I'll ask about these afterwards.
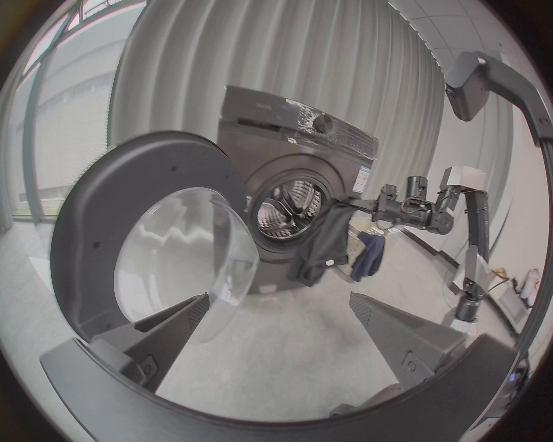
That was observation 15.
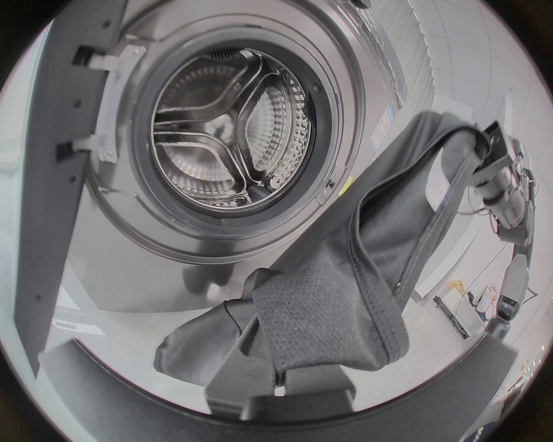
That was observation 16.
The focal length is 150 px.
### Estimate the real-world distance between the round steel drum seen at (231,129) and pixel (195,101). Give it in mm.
Going straight from the round steel drum seen at (231,129) to pixel (195,101) covers 131 mm.

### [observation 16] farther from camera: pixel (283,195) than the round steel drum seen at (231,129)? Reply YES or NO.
NO.

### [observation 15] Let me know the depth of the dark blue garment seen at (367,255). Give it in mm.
Relative to the camera, the dark blue garment seen at (367,255) sits at a depth of 801 mm.

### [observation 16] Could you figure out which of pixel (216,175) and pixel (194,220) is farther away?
Measured from the camera, the farther of pixel (216,175) and pixel (194,220) is pixel (216,175).

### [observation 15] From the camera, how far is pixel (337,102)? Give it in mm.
Relative to the camera, pixel (337,102) sits at a depth of 824 mm.

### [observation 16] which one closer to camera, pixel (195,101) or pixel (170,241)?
When pixel (195,101) and pixel (170,241) are compared by distance to the camera, the closer is pixel (170,241).

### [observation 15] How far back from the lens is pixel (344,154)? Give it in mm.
Pixel (344,154) has a depth from the camera of 466 mm.

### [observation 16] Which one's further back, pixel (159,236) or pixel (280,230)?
From the camera's viewpoint, the farther of pixel (159,236) and pixel (280,230) is pixel (280,230).

